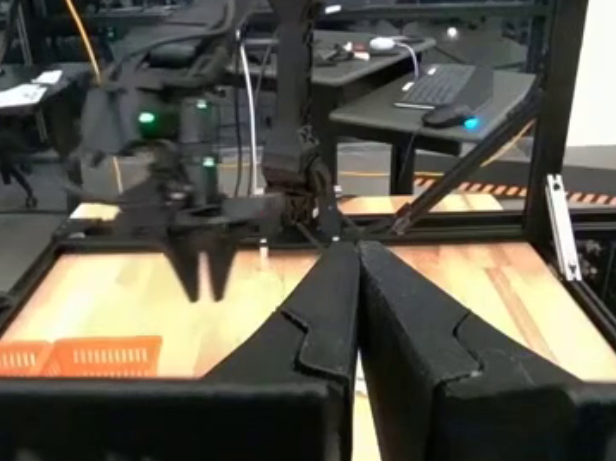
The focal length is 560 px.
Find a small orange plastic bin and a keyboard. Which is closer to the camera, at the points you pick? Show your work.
Small orange plastic bin: at (85, 358), depth ≈ 56.3 cm
Keyboard: at (448, 85), depth ≈ 133.8 cm
Depths: 56.3 < 133.8
Closer to the camera: small orange plastic bin
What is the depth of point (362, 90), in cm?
130.6
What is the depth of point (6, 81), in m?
2.162
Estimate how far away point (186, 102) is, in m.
0.519
